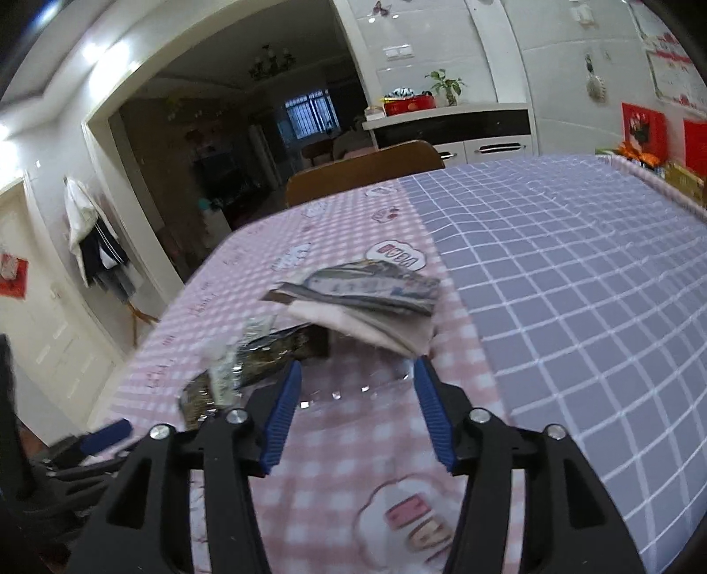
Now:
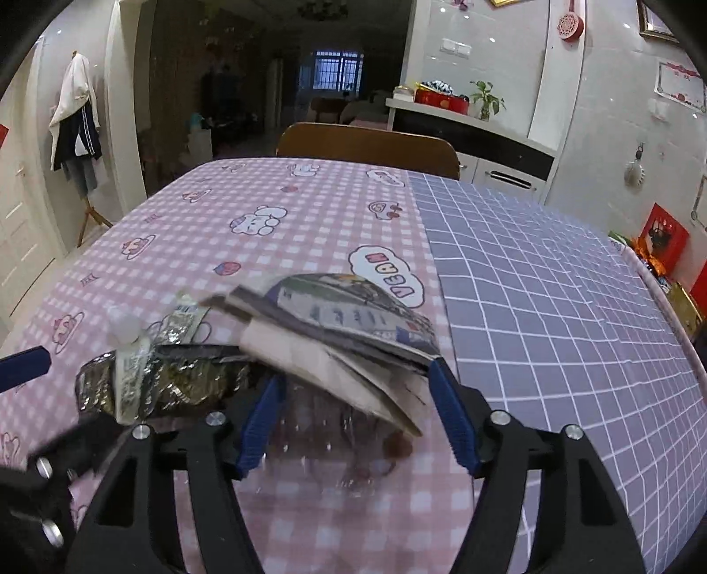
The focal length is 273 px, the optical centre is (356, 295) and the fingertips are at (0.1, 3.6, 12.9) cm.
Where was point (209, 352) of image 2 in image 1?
[278, 335]
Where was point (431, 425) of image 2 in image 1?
[447, 334]
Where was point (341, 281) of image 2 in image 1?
[359, 265]
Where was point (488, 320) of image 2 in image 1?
[480, 257]
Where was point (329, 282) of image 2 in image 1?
[349, 268]
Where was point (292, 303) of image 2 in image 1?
[319, 286]
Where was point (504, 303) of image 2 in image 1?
[493, 241]
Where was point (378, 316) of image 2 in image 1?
[380, 282]
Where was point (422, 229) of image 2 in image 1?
[417, 217]
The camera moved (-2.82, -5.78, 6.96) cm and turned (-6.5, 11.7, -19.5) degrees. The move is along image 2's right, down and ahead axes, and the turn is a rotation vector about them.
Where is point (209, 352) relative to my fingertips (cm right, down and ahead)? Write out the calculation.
Match in image 1: (278, 335)
Lens distortion: too large to triangulate
Depth by eye ≈ 14.5 cm
Right of the camera ≈ -8.9 cm
Down from the camera ≈ 3.4 cm
From the fingertips = (right, down, depth) − fingertips = (-8.9, 3.4, 14.5) − (0.1, 3.6, 12.9) = (-9.0, -0.2, 1.6) cm
Between the fingers? no
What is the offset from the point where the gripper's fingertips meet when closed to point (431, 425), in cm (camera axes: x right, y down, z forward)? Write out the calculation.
Match in image 1: (447, 334)
Lens distortion: too large to triangulate
Depth by eye ≈ 15.2 cm
Right of the camera ≈ 4.7 cm
Down from the camera ≈ 8.1 cm
From the fingertips = (right, down, depth) − fingertips = (4.7, 8.1, 15.2) − (0.1, 3.6, 12.9) = (4.6, 4.5, 2.3) cm
Between the fingers? no
